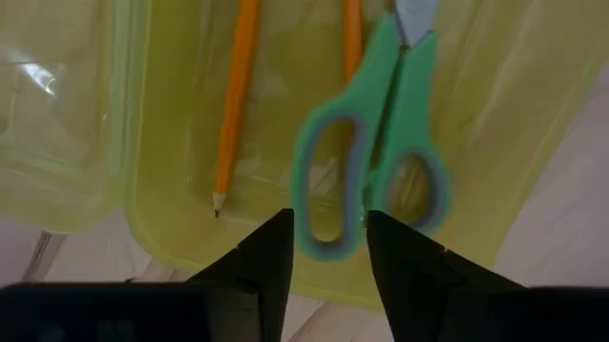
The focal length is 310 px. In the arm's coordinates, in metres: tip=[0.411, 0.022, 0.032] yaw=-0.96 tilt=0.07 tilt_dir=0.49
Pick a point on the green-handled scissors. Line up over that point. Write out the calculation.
Green-handled scissors: at (376, 161)
Going straight down, the gripper lands at: (329, 201)
Error right in the image ≈ 0.016 m
Error up in the image ≈ 0.021 m
Image right, in the arm's axes = (cos(yaw), sin(yaw)) = (cos(-0.96), sin(-0.96)) = (0.574, -0.819)
Image up, in the arm's axes = (-sin(yaw), cos(yaw)) = (0.819, 0.574)
Move = error right × image right + error up × image up = 0.016 × (0.574, -0.819) + 0.021 × (0.819, 0.574) = (0.026, -0.001) m
New position = tip + move = (0.411, 0.022) + (0.026, -0.001) = (0.437, 0.021) m
Length of the move = √(0.026² + (-0.001)²) = 0.026 m
Lined up already (within 0.02 m)? 0.026 ≥ 0.02, so no
